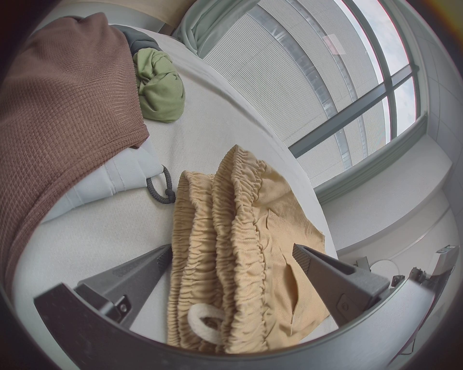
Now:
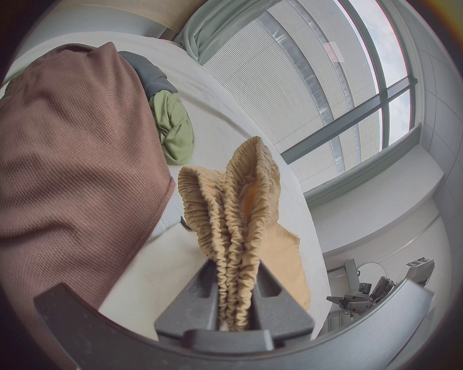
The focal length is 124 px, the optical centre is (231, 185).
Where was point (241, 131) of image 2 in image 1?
[245, 113]
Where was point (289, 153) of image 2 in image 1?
[295, 147]
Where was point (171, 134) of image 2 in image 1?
[152, 81]
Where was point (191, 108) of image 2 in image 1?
[186, 81]
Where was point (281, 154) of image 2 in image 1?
[289, 147]
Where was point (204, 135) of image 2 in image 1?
[200, 104]
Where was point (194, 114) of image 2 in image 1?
[189, 86]
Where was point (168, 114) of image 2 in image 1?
[152, 64]
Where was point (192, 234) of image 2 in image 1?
[166, 211]
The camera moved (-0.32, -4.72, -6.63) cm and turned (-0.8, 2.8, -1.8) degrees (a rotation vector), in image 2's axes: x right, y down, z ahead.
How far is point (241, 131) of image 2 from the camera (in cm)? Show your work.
Same point in image 1: (245, 113)
Lens distortion: too large to triangulate
Depth by eye ≈ 49.2 cm
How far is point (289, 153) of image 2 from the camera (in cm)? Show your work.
Same point in image 1: (295, 147)
Lens distortion: too large to triangulate
Depth by eye ≈ 138.0 cm
